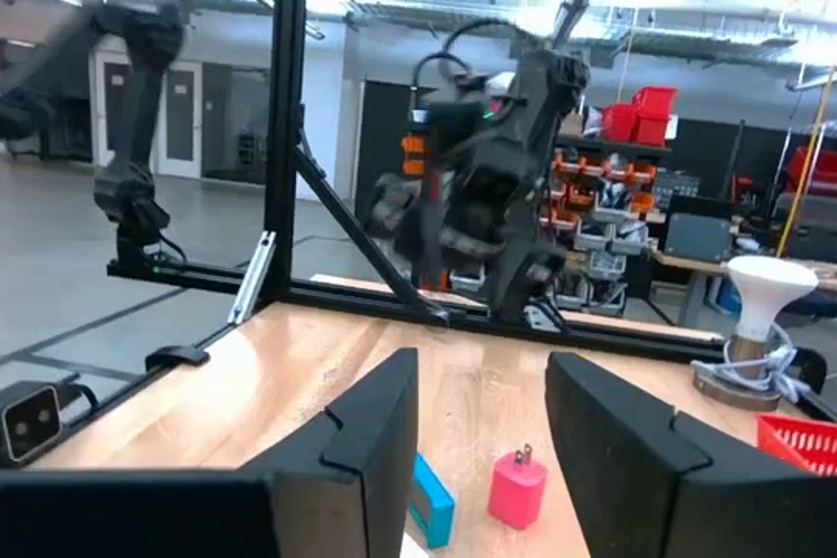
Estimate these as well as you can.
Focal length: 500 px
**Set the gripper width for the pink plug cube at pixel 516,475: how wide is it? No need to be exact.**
Probably around 37 mm.

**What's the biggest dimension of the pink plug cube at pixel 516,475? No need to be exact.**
57 mm end to end.

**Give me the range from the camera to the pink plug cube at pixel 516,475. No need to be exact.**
That's 358 mm.

